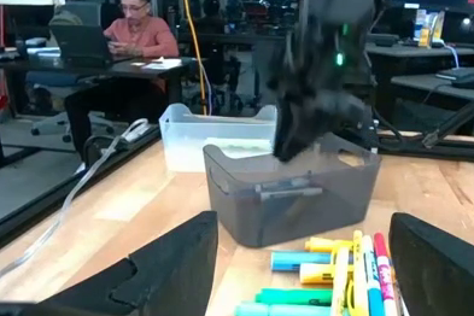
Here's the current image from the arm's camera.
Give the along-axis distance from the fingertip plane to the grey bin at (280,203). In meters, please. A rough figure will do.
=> 0.28 m
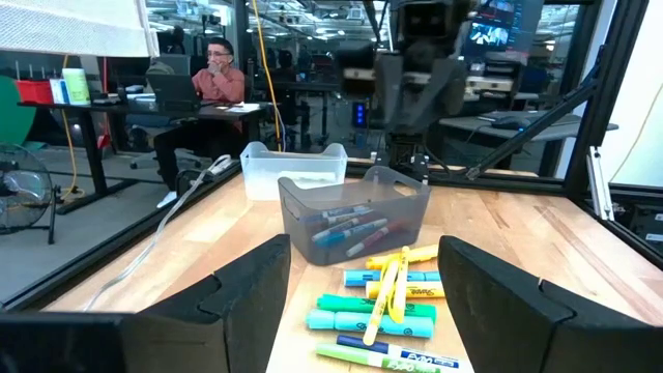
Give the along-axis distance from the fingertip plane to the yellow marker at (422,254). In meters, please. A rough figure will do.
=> 0.29 m
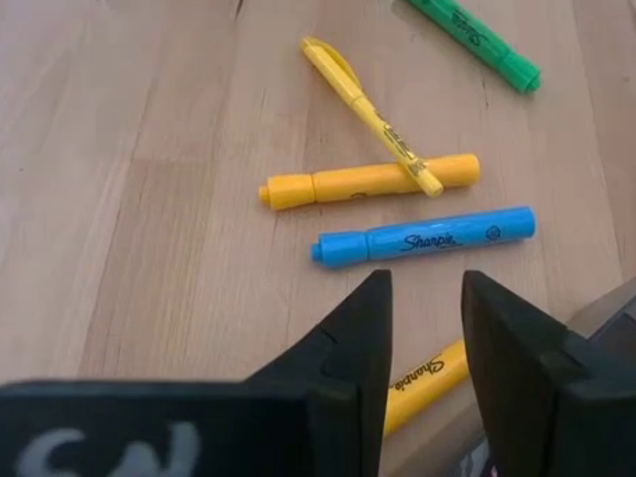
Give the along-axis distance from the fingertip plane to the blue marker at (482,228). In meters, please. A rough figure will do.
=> 0.12 m
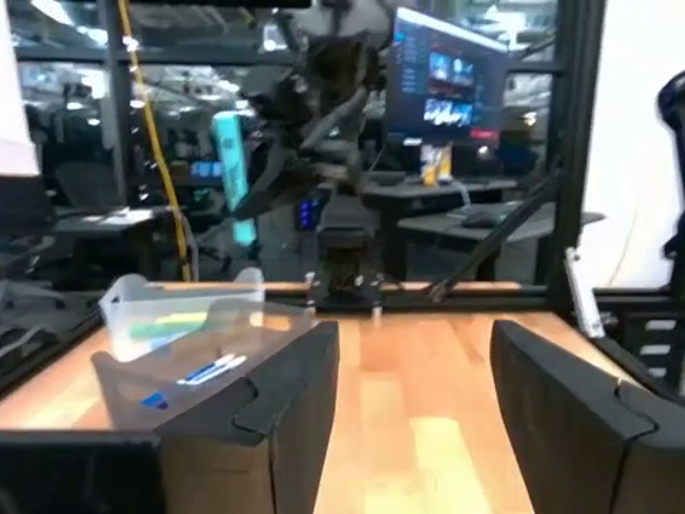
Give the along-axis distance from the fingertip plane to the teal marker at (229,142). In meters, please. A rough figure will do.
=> 0.34 m
